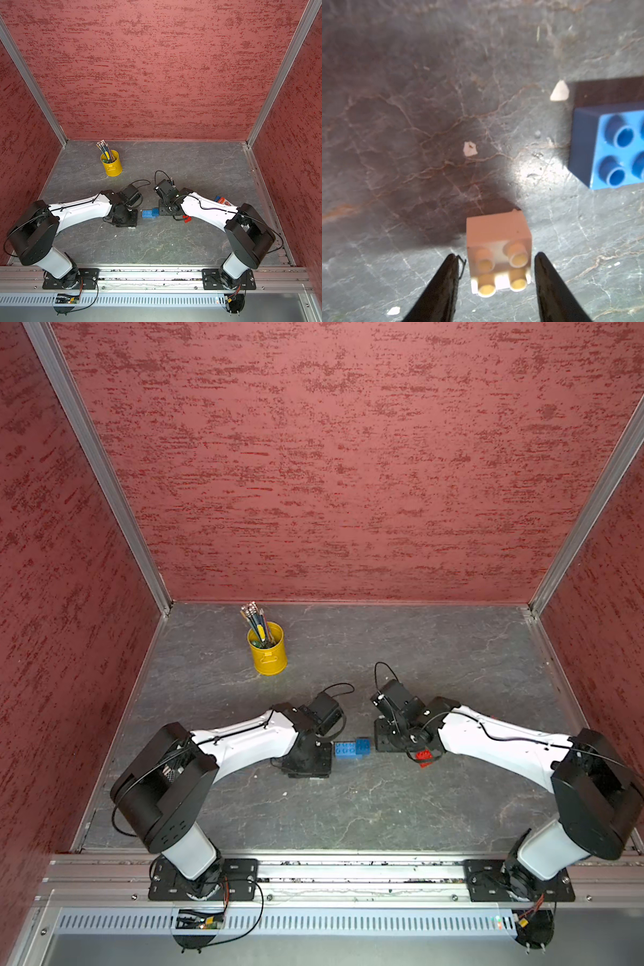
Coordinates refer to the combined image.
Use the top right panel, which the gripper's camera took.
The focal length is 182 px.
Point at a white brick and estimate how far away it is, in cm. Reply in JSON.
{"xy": [498, 245], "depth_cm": 8.5}
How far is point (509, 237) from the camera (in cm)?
8.6
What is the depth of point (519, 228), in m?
0.091
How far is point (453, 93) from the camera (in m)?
0.077
